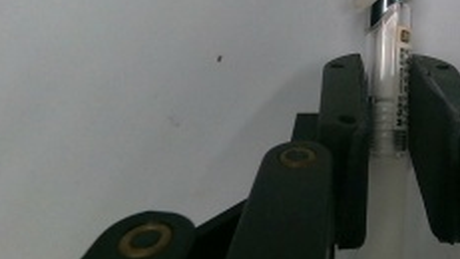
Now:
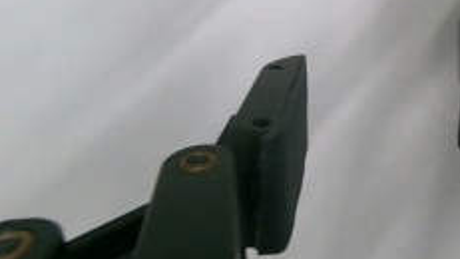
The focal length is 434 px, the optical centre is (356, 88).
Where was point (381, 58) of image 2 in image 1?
out of view
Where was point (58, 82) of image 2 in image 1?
out of view
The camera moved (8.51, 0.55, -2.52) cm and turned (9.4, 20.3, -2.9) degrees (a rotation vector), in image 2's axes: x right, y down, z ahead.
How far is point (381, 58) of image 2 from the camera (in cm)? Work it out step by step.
Match in image 1: out of view, so can't triangulate
Depth ≈ 18.2 cm
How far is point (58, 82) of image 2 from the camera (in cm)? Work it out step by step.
Match in image 1: out of view, so can't triangulate
Depth ≈ 14.2 cm
